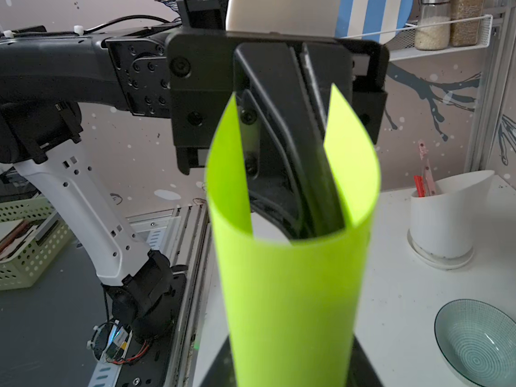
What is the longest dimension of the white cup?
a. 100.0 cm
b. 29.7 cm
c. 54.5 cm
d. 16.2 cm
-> d
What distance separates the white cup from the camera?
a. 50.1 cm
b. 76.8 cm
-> a
